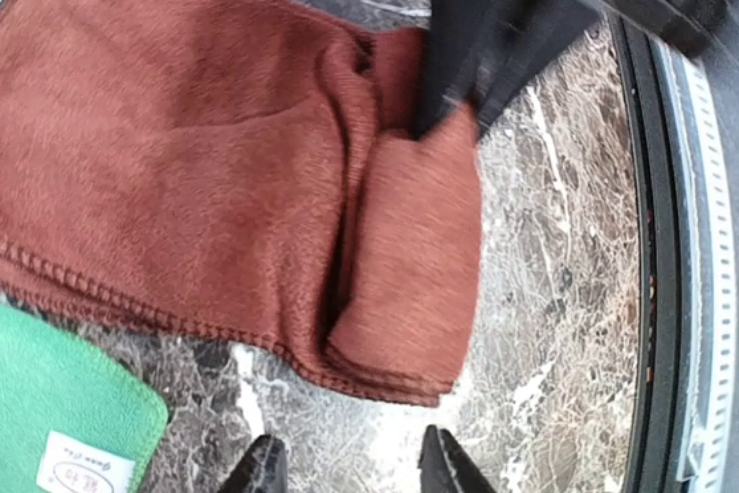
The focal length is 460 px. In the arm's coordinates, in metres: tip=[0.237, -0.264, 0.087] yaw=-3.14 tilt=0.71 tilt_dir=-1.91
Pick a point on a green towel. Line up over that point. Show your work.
Green towel: at (47, 431)
Where the gripper would land: (300, 399)
Gap right in the image ≈ -0.098 m
Gap up in the image ≈ -0.016 m
Image right, in the arm's axes = (cos(yaw), sin(yaw)) = (cos(-3.14), sin(-3.14)) = (-1.000, -0.002)
Image up, in the arm's axes = (-sin(yaw), cos(yaw)) = (0.002, -1.000)
Move = gap right · image right + gap up · image up = -0.098 · (-1.000, -0.002) + (-0.016) · (0.002, -1.000) = (0.098, 0.016) m
New position = tip + move = (0.237, -0.264) + (0.098, 0.016) = (0.335, -0.248) m
Distance to move = √(0.098² + 0.016²) = 0.099 m
Lined up already (within 0.02 m)? 0.099 ≥ 0.02, so no
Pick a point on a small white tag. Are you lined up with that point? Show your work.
Small white tag: at (80, 473)
Where the gripper would land: (300, 399)
Gap right in the image ≈ -0.085 m
Gap up in the image ≈ -0.031 m
Image right, in the arm's axes = (cos(yaw), sin(yaw)) = (cos(-3.14), sin(-3.14)) = (-1.000, -0.002)
Image up, in the arm's axes = (-sin(yaw), cos(yaw)) = (0.002, -1.000)
Move = gap right · image right + gap up · image up = -0.085 · (-1.000, -0.002) + (-0.031) · (0.002, -1.000) = (0.085, 0.031) m
New position = tip + move = (0.237, -0.264) + (0.085, 0.031) = (0.322, -0.233) m
Distance to move = √(0.085² + 0.031²) = 0.090 m
Lined up (within 0.02 m)? 0.090 ≥ 0.02, so no
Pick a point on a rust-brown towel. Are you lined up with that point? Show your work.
Rust-brown towel: at (171, 149)
Where the gripper would land: (300, 399)
Gap right in the image ≈ -0.051 m
Gap up in the image ≈ 0.090 m
Image right, in the arm's axes = (cos(yaw), sin(yaw)) = (cos(-3.14), sin(-3.14)) = (-1.000, -0.002)
Image up, in the arm's axes = (-sin(yaw), cos(yaw)) = (0.002, -1.000)
Move = gap right · image right + gap up · image up = -0.051 · (-1.000, -0.002) + 0.090 · (0.002, -1.000) = (0.051, -0.090) m
New position = tip + move = (0.237, -0.264) + (0.051, -0.090) = (0.288, -0.354) m
Distance to move = √(0.051² + (-0.090)²) = 0.103 m
Lined up (within 0.02 m)? 0.103 ≥ 0.02, so no
